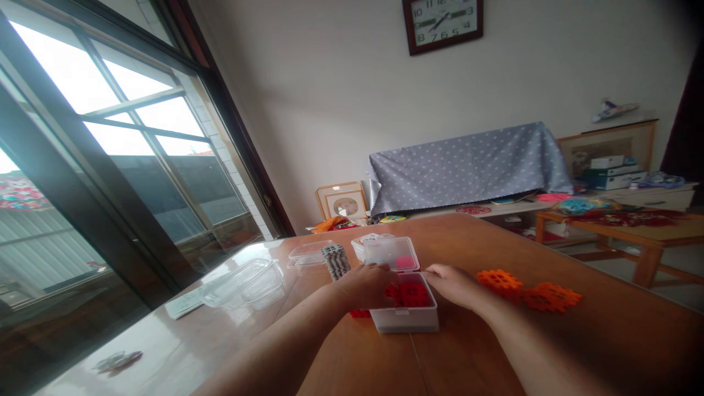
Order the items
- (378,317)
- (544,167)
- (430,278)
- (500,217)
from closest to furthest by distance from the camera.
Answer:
1. (378,317)
2. (430,278)
3. (544,167)
4. (500,217)

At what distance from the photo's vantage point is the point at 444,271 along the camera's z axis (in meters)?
0.346

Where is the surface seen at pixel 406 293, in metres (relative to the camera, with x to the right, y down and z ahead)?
(0.110, 0.250, 0.368)

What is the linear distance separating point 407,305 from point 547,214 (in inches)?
60.20

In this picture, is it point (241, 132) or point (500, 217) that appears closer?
point (241, 132)

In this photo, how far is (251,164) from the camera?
149.0 centimetres

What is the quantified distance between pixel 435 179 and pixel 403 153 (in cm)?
39.1

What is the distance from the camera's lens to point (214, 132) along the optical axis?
142.3cm

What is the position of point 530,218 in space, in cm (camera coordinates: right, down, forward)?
(168.1, 19.5, 167.7)

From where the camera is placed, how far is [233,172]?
61.71 inches

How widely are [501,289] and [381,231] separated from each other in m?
0.506

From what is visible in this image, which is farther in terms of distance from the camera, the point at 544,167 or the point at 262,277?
the point at 544,167

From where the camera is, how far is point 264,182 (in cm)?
159.6

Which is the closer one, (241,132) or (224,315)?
(224,315)

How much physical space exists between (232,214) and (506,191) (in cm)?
477.0

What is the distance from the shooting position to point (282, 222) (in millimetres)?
1664

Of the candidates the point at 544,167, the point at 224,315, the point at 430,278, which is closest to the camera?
the point at 430,278

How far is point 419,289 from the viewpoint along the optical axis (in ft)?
1.219

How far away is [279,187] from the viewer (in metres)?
1.838

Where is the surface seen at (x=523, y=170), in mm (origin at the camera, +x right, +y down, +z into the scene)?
(1331, -336, 1382)

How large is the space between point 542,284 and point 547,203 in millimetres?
1479

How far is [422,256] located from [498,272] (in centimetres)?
21.4

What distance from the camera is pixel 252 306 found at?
1.528ft
